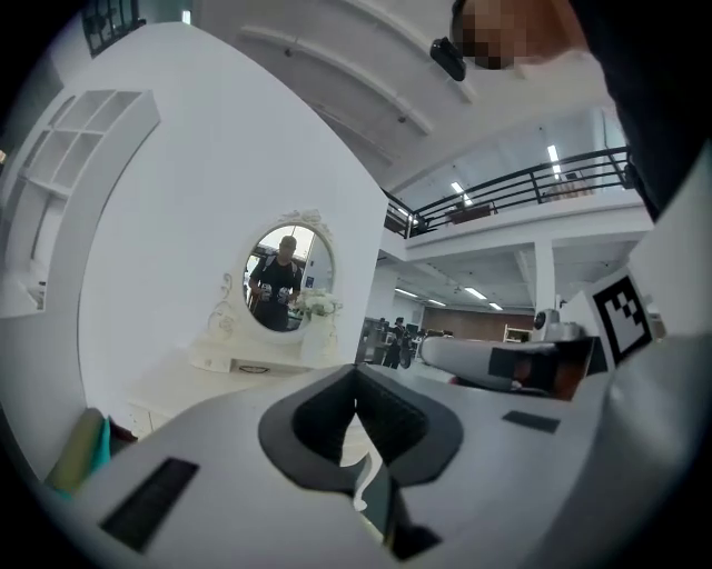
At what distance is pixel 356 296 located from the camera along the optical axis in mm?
995

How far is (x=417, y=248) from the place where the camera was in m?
2.99

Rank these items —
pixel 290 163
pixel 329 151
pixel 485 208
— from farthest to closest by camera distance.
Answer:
pixel 485 208
pixel 329 151
pixel 290 163

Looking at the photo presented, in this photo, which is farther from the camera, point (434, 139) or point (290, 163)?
point (434, 139)

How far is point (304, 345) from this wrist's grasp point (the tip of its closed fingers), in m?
0.72

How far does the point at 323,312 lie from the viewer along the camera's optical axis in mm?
715

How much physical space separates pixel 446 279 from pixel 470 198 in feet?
6.71

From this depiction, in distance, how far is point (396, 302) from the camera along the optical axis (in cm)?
532.9

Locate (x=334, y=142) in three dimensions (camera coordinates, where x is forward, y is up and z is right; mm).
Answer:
(911, 950, -122)

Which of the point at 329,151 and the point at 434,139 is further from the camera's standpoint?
the point at 434,139

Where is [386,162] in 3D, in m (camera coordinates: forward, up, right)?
(4.313, 3.687, 1.007)

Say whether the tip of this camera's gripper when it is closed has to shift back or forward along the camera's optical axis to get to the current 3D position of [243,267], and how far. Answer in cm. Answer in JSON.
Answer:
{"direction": "forward", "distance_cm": 56.1}

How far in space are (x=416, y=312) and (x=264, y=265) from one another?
5723 millimetres

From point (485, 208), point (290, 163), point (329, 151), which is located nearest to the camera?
point (290, 163)

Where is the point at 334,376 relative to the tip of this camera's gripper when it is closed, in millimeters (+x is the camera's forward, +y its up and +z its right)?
(-17, 0, -19)

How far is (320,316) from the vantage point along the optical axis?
76.4cm

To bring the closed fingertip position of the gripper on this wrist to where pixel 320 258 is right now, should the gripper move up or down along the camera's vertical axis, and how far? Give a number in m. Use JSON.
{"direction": "up", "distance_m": 0.202}

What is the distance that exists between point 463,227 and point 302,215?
2352 mm

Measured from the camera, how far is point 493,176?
334.4 centimetres

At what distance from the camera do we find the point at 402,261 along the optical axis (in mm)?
3283

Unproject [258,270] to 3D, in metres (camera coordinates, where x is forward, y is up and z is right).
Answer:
(0.721, 0.072, -0.436)

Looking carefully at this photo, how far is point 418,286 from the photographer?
17.408 ft

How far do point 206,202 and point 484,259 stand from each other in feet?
12.50

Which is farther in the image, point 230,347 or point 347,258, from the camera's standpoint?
point 347,258

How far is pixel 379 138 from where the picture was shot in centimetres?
362.9

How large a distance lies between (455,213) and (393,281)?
2469mm

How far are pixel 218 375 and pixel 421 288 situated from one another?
221.34 inches
